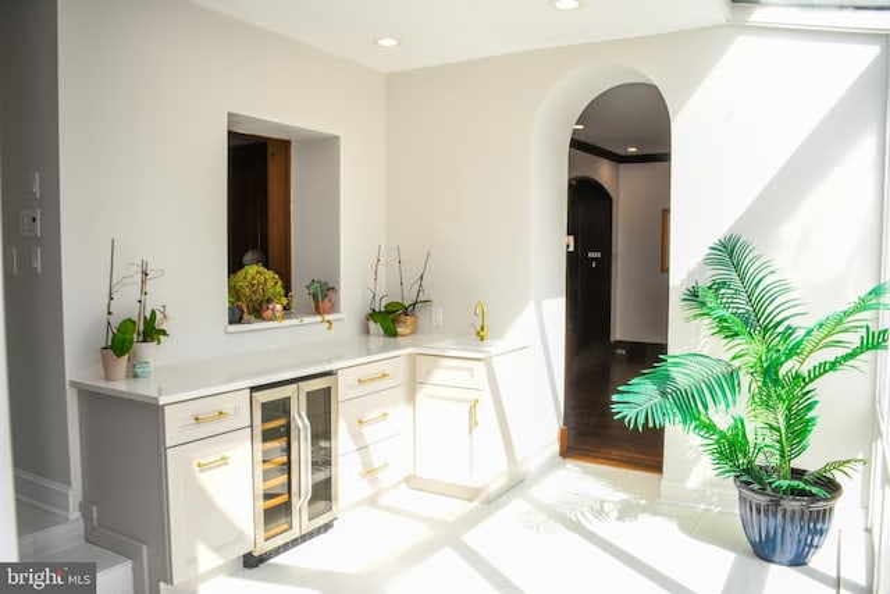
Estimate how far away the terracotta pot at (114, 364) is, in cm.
277.7
